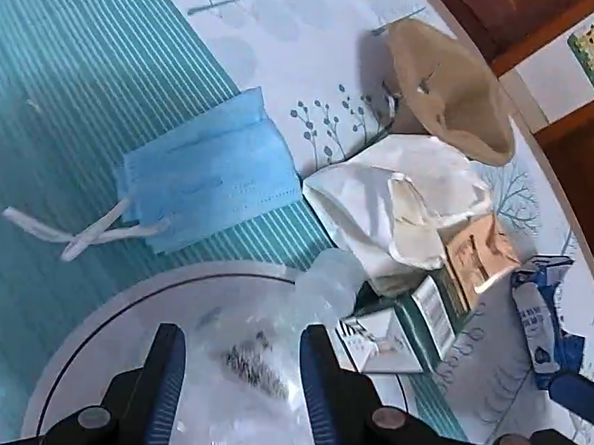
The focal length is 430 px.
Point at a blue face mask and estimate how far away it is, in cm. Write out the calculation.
Position in the image: (213, 172)
Edge pixels: (62, 246), (284, 139)
Size in the image = √((284 − 62)² + (246 − 139)²) = 246 px
Actual size ≈ 12.4 cm
Depth = focal length × actual size ÷ size in the image = 430 × 12.4 ÷ 246 = 21.7 cm
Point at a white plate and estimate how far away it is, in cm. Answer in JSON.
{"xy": [86, 362], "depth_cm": 17.5}
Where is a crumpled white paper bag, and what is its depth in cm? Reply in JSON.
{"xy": [394, 194], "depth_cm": 22.6}
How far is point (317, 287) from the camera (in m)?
0.224
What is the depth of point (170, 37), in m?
0.237
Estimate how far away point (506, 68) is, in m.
1.743
